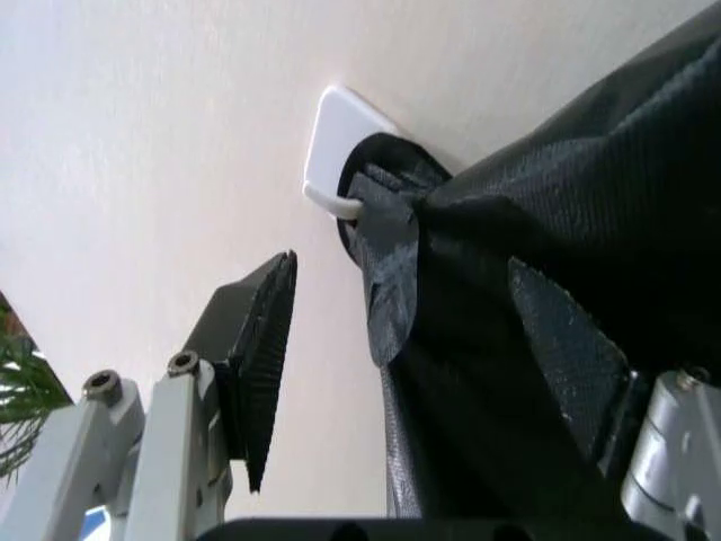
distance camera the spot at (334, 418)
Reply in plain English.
The depth of the spot at (334, 418) is 25.9 cm.
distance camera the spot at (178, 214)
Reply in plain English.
The depth of the spot at (178, 214) is 29.5 cm.
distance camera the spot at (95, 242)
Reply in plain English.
The depth of the spot at (95, 242) is 39.5 cm.
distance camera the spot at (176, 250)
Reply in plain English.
The depth of the spot at (176, 250) is 31.1 cm.
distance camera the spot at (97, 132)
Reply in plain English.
The depth of the spot at (97, 132) is 33.3 cm.
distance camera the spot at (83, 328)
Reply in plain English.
The depth of the spot at (83, 328) is 47.6 cm.
